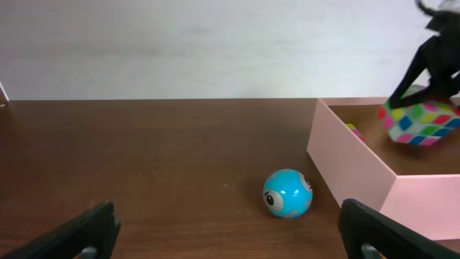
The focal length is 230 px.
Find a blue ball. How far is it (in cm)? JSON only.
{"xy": [288, 191], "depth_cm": 26.5}
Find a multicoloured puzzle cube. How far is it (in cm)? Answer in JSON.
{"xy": [417, 123], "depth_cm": 27.7}
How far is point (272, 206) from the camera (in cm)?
27.5
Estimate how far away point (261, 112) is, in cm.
55.5
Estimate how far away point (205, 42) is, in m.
0.56
